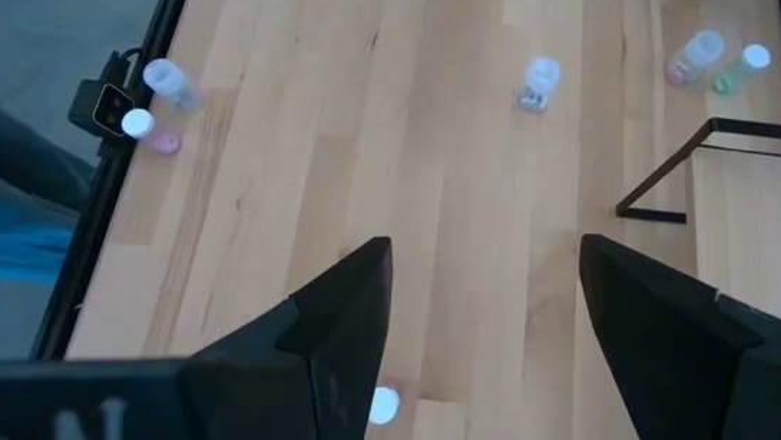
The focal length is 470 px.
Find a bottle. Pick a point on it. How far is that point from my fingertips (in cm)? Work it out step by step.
Where the fingertips would meet: at (487, 257), depth: about 10.9 cm
Bottle: at (159, 139), depth: about 46.4 cm
Ahead = object depth - fingertip depth = 46.4 - 10.9 = 35.5 cm
Right of the fingertips: about -29.6 cm
Down from the fingertips: about -5.7 cm
Total distance = sqrt(ahead^2 + right^2 + down^2) = sqrt(35.5^2 + (-29.6)^2 + (-5.7)^2) = 46.6 cm
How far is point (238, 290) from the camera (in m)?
0.45
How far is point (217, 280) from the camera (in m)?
0.45
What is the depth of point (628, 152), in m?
0.50
